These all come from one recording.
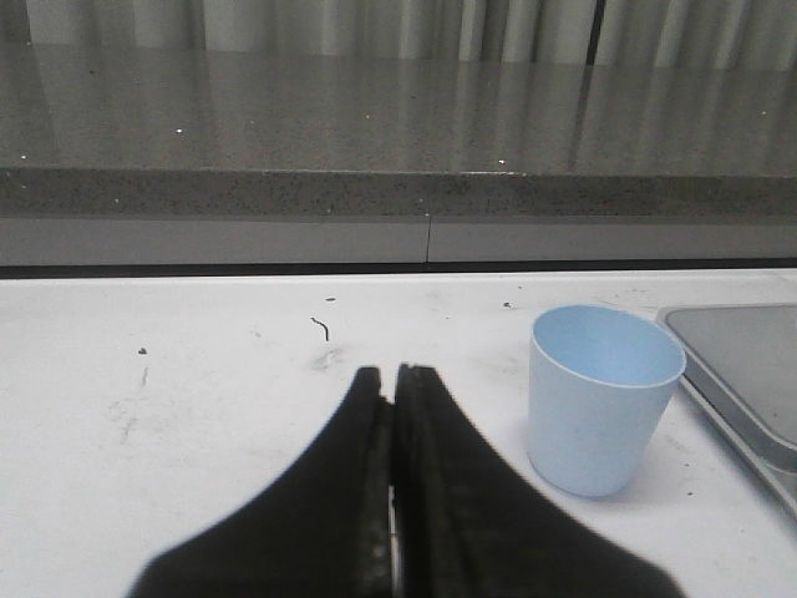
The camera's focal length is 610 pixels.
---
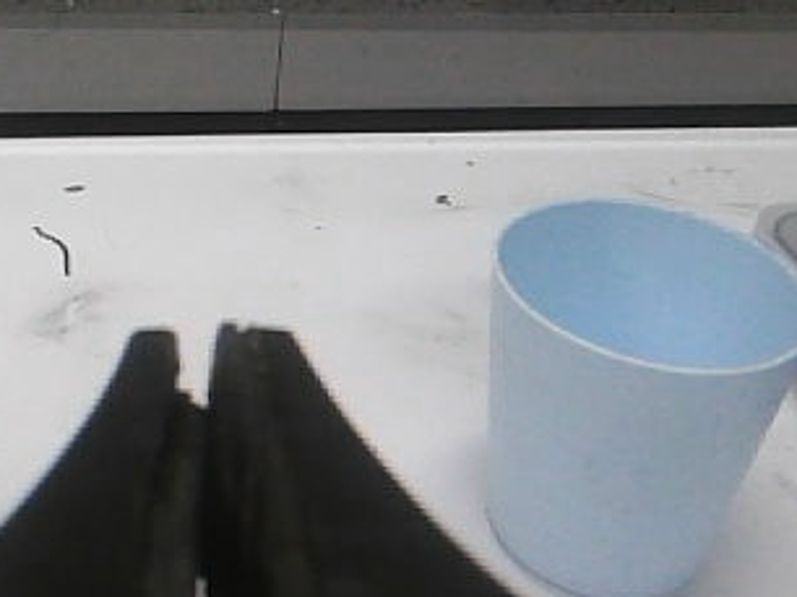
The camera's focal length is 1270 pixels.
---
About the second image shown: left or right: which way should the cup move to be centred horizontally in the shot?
Left.

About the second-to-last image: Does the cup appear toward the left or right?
Right.

